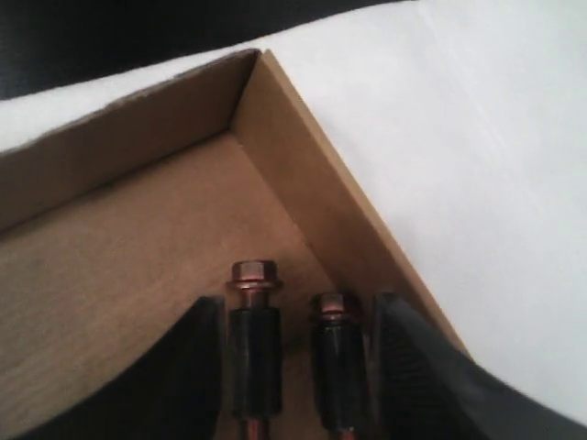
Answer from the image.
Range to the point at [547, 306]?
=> That's 20.8 cm.
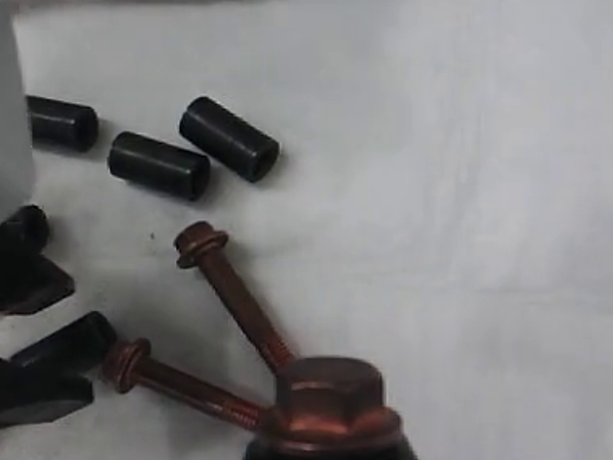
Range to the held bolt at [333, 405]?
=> That's 10.0 cm.
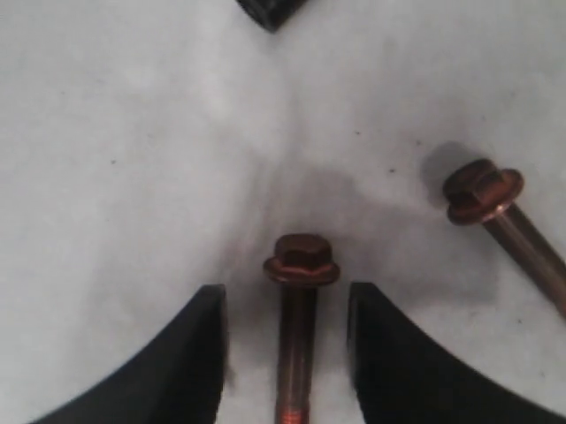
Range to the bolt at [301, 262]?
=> That's 11.2 cm.
